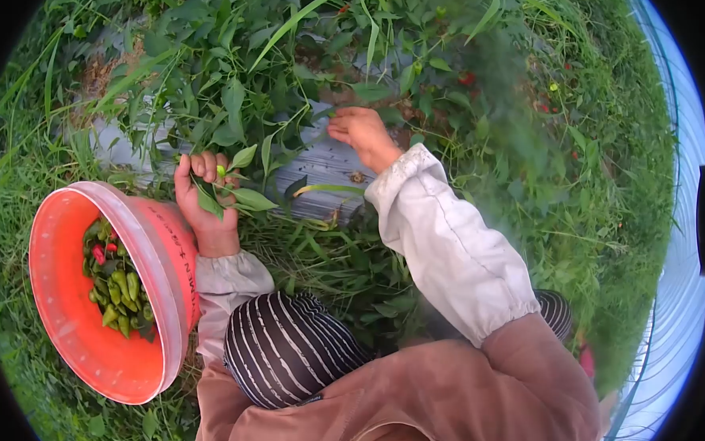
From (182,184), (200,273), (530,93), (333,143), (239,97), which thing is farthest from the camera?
(530,93)

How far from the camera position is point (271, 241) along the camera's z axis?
508 millimetres

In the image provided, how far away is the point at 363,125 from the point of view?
34.5 cm

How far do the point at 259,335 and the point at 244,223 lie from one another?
0.339 metres

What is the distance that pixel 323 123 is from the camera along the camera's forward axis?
0.470 meters

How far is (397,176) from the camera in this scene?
301 mm

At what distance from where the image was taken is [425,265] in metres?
0.340

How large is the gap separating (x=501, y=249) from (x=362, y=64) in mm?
472

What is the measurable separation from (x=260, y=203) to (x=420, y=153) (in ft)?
0.741

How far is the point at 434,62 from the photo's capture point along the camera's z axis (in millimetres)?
274

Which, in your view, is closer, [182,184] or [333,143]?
[182,184]

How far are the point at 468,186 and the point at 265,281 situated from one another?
374 mm

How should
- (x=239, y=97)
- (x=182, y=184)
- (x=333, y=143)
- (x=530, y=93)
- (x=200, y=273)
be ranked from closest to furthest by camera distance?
(x=239, y=97) < (x=182, y=184) < (x=200, y=273) < (x=333, y=143) < (x=530, y=93)

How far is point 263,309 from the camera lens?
0.209 m

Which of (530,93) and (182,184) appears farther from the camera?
(530,93)

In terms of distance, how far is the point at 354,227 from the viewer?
0.522 meters

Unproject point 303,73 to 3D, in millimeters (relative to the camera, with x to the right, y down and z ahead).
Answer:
(-63, -192, 274)

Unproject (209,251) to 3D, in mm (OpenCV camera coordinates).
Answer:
(-198, 43, 298)

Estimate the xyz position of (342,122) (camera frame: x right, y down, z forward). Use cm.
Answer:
(-1.6, -16.3, 38.3)

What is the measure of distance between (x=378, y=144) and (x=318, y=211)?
0.232 meters

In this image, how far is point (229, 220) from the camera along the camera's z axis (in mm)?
309

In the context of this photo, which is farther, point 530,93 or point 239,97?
point 530,93

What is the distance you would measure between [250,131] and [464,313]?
38.5 centimetres
